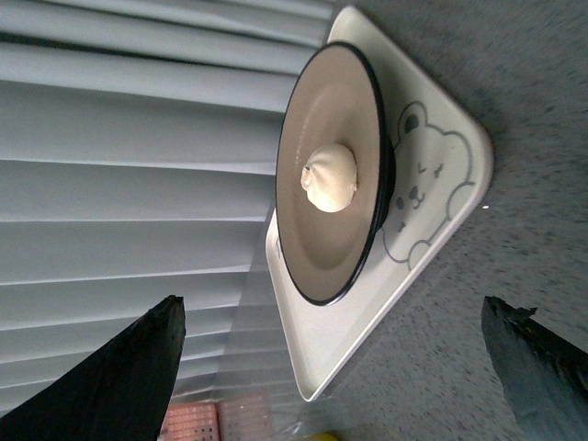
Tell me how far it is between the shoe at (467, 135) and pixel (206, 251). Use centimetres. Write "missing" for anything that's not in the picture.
missing
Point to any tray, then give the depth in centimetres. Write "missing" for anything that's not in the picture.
(308, 358), 45.3 cm
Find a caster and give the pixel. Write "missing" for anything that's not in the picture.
missing
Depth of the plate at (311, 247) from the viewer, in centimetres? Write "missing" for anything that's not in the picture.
Roughly 37.3 cm.
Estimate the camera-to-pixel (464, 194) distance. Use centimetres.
Roughly 21.8 cm.
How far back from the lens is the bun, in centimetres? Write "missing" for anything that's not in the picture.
Roughly 30.4 cm.
